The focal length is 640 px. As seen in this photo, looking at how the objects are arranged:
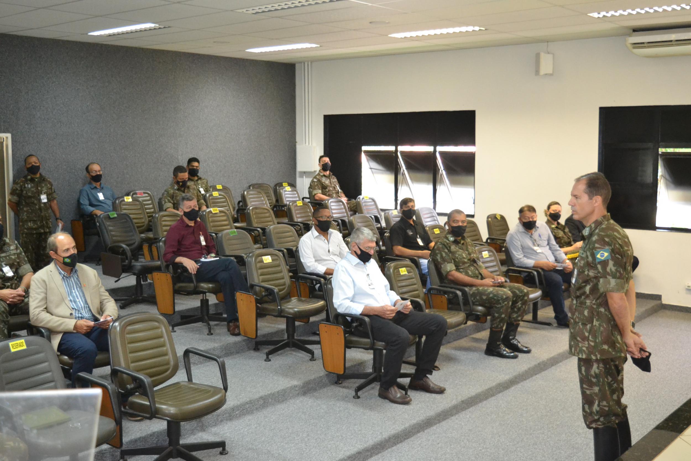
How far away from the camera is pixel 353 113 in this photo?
35.0 ft

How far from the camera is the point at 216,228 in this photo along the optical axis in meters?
7.24

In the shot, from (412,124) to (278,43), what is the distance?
256cm

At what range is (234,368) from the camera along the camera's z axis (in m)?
4.98

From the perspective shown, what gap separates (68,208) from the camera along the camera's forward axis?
27.2 feet

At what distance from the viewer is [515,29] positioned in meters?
7.32

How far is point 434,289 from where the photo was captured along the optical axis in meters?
5.69

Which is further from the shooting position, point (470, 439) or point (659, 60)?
point (659, 60)

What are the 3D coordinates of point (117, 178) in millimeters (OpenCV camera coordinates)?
(-3128, -712, 8836)

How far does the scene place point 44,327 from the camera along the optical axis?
3918 mm

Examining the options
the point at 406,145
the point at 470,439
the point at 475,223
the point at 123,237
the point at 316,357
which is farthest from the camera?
the point at 406,145

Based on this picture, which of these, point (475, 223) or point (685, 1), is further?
point (475, 223)

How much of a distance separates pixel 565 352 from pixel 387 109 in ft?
17.9

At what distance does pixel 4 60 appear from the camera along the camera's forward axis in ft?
24.7

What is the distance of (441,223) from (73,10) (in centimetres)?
580

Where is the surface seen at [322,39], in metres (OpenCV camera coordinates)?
(-0.28, -2.40, 8.10)

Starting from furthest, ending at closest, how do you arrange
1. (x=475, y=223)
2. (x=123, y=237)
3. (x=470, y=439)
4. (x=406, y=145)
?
(x=406, y=145) > (x=475, y=223) > (x=123, y=237) > (x=470, y=439)

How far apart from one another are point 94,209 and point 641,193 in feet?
22.1

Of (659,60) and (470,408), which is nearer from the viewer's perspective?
(470,408)

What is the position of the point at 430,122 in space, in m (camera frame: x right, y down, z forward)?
(1.29, -1.64, 9.77)

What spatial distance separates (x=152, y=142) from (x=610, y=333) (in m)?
7.56

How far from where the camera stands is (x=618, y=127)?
7.98 meters

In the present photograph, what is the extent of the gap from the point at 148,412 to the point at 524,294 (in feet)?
12.0
